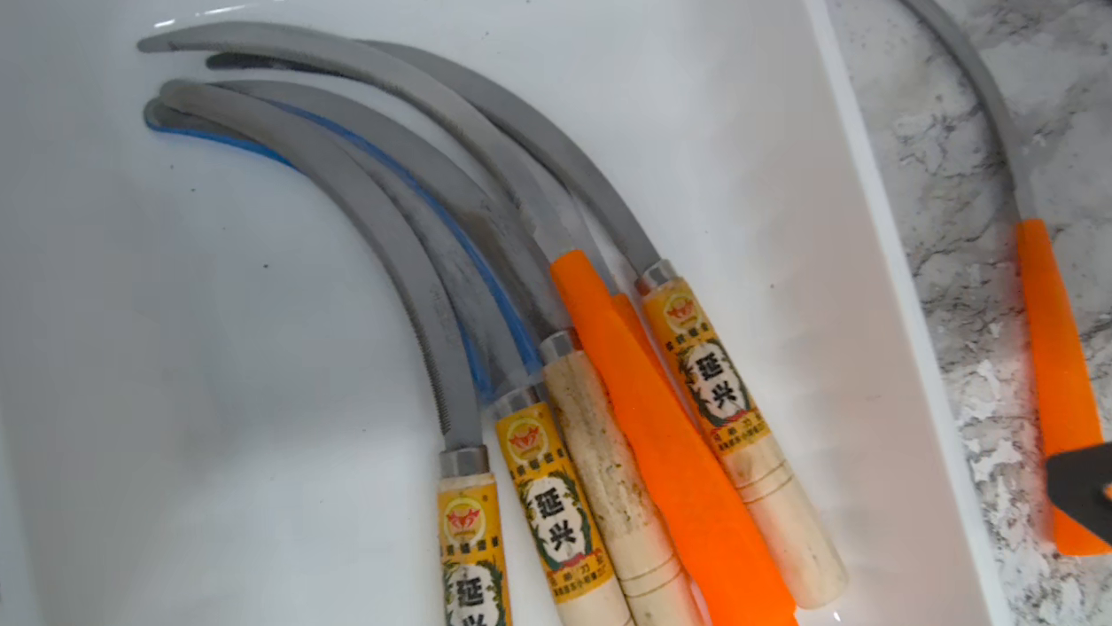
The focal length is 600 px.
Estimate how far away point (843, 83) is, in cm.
19.3
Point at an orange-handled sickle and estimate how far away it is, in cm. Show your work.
Location: (717, 539)
Endpoints: (641, 475), (706, 446)
Span in the image = sqrt((706 - 641)^2 + (475 - 446)^2) = 71 px
Real span ≈ 2.5 cm
Distance = focal length * real span / span in the image = 600 * 2.5 / 71 = 21.1 cm
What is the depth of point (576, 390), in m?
0.213
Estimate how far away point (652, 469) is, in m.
0.208
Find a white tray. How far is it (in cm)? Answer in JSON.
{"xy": [203, 424], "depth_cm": 20.7}
